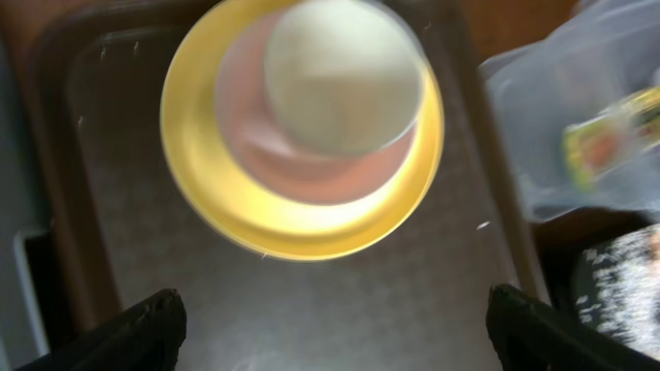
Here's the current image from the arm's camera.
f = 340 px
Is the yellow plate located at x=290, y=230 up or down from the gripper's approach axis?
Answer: down
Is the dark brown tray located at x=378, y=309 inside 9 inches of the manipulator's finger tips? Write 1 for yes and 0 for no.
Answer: 1
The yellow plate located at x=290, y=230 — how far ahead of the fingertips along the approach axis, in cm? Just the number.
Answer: 11.9
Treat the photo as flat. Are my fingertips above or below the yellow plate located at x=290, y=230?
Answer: below
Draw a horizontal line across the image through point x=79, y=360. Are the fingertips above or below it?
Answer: above
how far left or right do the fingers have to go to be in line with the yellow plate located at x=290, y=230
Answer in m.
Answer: left by 0.028
